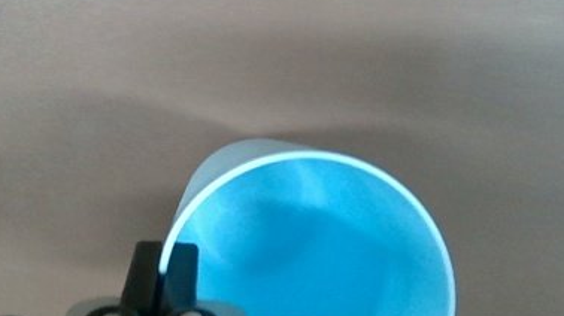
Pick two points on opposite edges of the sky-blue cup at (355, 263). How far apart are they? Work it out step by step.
Physical size ≈ 7.2 cm
Opposite edges: (178, 209), (455, 294)
Apparent size = √((455 − 178)² + (294 − 209)²) = 290 px
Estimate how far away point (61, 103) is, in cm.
24.7
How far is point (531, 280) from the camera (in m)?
0.252
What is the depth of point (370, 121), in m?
0.244
